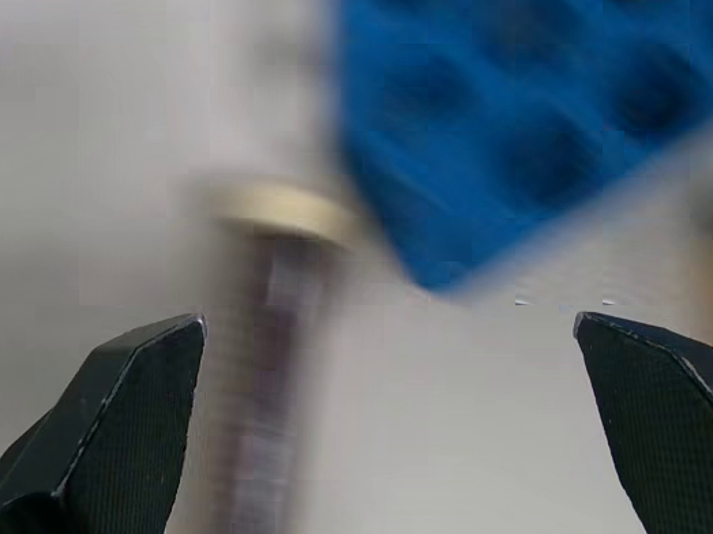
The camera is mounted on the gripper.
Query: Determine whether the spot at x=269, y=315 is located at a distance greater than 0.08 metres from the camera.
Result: Yes.
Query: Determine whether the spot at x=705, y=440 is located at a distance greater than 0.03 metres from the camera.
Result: Yes.
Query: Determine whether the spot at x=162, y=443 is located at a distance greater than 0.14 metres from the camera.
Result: No.
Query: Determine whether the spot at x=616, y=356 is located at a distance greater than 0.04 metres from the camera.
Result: Yes.
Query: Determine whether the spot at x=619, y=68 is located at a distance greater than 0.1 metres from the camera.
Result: Yes.
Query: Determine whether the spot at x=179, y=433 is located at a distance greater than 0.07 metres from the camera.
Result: Yes.
